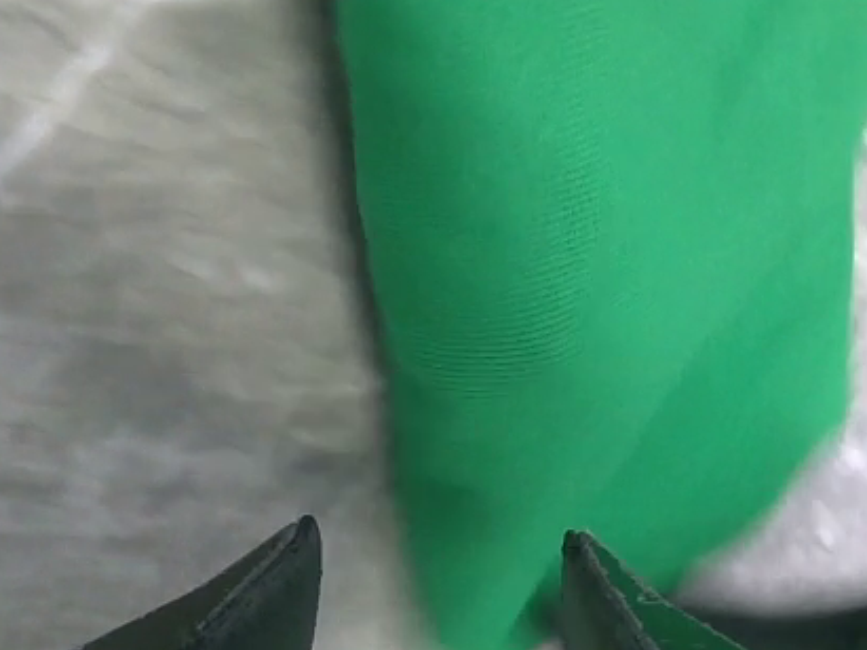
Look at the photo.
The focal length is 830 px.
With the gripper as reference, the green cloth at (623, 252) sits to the right.
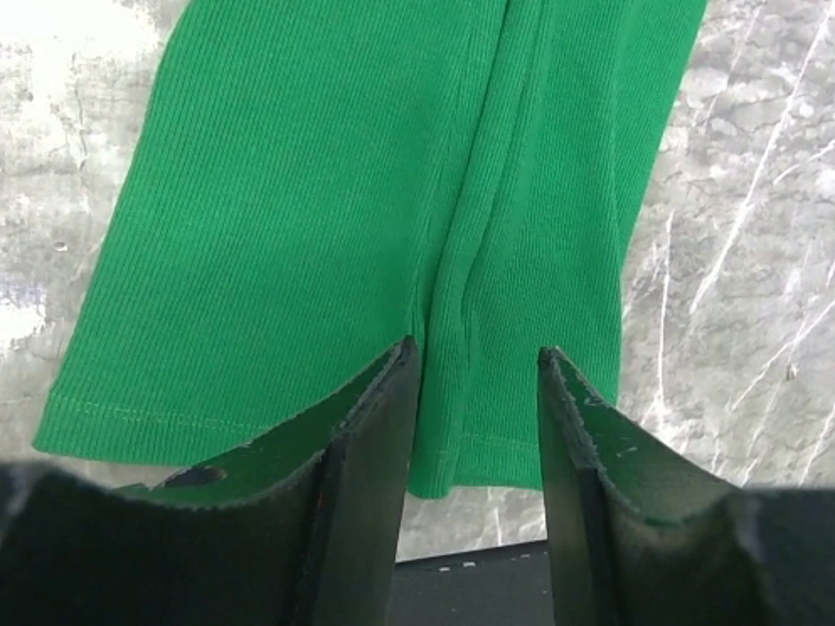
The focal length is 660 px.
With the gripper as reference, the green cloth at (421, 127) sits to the left.
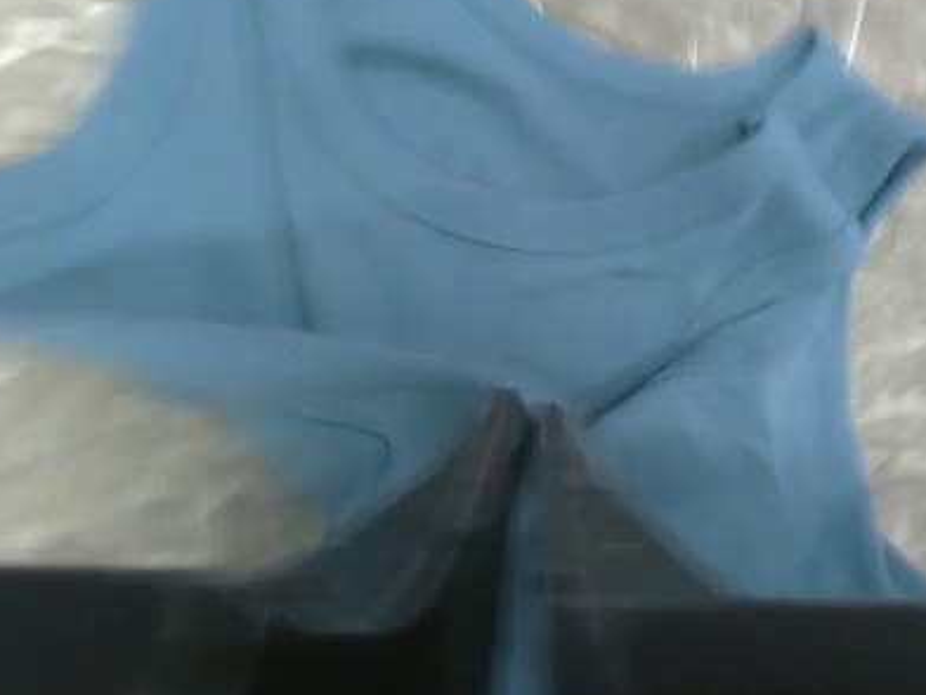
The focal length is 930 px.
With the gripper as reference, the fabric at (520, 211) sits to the left.
